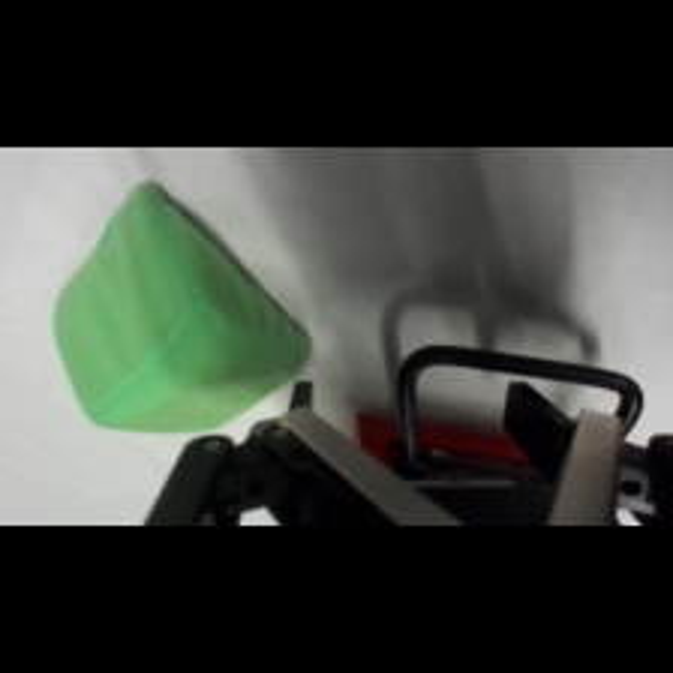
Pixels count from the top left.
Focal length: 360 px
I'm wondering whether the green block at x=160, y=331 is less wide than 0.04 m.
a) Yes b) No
b
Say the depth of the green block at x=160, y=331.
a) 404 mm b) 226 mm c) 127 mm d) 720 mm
c
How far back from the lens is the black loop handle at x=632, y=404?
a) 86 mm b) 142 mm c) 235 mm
b
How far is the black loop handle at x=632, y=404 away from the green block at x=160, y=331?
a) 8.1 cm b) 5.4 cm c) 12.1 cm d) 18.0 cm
d
